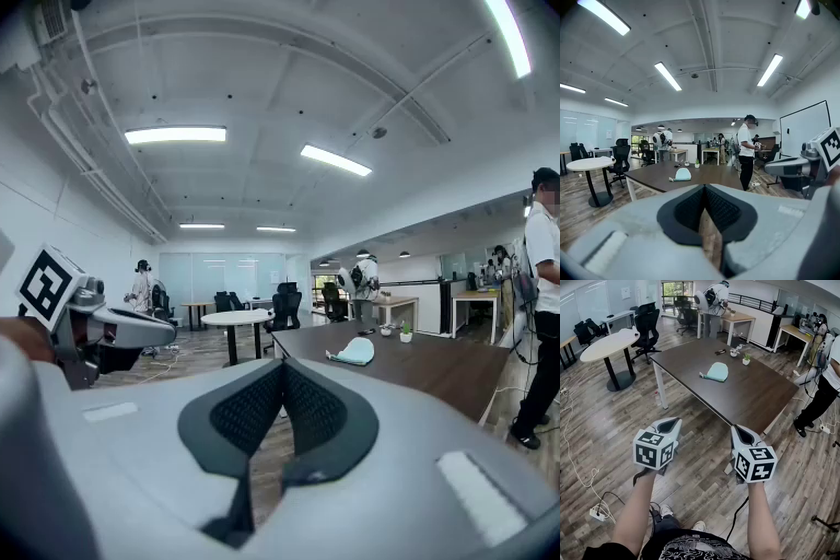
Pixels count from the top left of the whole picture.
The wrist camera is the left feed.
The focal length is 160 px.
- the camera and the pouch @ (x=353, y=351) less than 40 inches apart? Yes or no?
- Yes.
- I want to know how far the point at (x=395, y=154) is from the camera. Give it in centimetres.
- 223.0 centimetres.
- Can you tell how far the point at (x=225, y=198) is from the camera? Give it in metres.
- 4.213 metres.
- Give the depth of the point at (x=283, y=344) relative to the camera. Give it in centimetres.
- 92.3 centimetres.
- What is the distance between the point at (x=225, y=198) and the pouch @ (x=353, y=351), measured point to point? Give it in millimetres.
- 4771 millimetres.
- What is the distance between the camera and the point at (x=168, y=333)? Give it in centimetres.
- 17.6 centimetres.
